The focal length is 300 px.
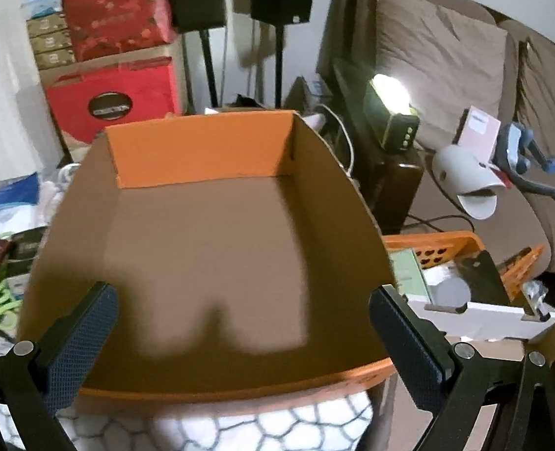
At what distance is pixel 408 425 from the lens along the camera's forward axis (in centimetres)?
22.0

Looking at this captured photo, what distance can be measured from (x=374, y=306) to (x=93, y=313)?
0.322ft

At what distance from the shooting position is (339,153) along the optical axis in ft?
2.376

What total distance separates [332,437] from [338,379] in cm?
9.5

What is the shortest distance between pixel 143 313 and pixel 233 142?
0.740 feet

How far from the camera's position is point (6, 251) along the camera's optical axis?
8.07 inches

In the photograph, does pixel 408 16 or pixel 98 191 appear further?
pixel 408 16

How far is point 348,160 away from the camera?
653 mm

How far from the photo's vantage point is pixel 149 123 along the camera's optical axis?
32.0 cm

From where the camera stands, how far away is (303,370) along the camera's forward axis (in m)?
0.234

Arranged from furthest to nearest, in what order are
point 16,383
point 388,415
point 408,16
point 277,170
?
point 408,16 → point 277,170 → point 388,415 → point 16,383

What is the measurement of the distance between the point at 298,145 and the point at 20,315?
1.112 ft

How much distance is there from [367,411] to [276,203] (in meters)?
0.255

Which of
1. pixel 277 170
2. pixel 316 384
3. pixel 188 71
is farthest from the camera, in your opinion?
pixel 188 71

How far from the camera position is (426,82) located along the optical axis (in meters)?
0.735

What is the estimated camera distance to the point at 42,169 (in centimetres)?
65.3

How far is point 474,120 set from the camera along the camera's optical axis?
29.08 inches

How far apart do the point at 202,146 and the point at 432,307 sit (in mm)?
330

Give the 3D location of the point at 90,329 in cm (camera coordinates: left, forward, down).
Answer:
(5.8, 7.9, 3.5)

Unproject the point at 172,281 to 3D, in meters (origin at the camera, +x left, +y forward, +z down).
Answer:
(0.101, 0.283, 0.057)

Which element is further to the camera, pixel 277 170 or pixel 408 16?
pixel 408 16

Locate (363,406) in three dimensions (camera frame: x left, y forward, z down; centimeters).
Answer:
(-7.5, 21.2, 15.1)

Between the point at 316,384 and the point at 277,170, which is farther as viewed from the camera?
the point at 277,170
